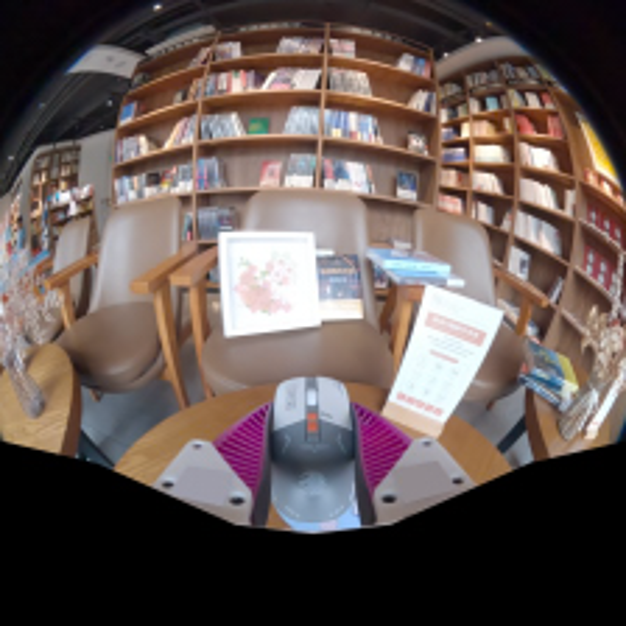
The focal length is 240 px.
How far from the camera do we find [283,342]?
65.1 centimetres

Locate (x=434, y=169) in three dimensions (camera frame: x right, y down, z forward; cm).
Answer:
(90.7, -106.6, 142.7)

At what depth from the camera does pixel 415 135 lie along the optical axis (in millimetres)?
1331

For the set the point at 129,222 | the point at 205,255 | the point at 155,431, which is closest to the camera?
the point at 155,431

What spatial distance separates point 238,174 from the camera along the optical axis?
161.0cm

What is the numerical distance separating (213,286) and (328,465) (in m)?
1.749

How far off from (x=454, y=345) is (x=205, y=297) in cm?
64.9

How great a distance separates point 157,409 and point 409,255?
1148 millimetres

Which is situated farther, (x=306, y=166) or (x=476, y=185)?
(x=476, y=185)

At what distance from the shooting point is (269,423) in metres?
0.123

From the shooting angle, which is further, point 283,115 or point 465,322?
point 283,115

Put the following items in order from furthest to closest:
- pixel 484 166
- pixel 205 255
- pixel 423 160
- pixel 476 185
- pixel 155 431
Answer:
pixel 476 185, pixel 484 166, pixel 423 160, pixel 205 255, pixel 155 431

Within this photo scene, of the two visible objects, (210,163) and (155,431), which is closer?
(155,431)

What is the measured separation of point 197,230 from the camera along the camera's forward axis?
155.9 cm

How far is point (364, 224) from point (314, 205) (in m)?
0.192

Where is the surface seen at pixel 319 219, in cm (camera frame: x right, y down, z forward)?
(2.4, -32.3, 81.5)

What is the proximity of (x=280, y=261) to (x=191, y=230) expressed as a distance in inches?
52.08

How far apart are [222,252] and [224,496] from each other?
0.629 meters

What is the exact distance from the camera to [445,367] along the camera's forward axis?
0.277 metres

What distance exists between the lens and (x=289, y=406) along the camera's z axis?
130 mm

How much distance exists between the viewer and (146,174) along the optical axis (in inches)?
51.71

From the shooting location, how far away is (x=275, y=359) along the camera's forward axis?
58.7 cm

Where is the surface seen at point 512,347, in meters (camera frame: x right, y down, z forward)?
(0.752, 0.136, 0.679)
